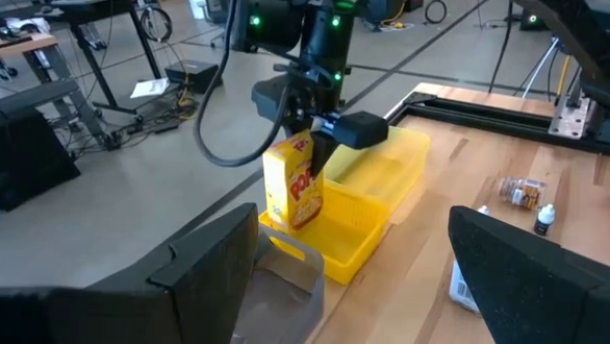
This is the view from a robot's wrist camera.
(1) Do you know how far the fingertips are from the white lid at pixel (545, 215)? Tell me briefly.
Solution: Something like 0.439 meters.
(2) Still short of the yellow tray at pixel (342, 234) after the jaws advance 0.18 meters straight ahead?
Solution: Yes.
(3) How big a vertical shift, in the gripper's own frame, aims the gripper at the yellow tray at pixel (342, 234)? Tell me briefly.
Solution: Approximately 0.217 meters down.
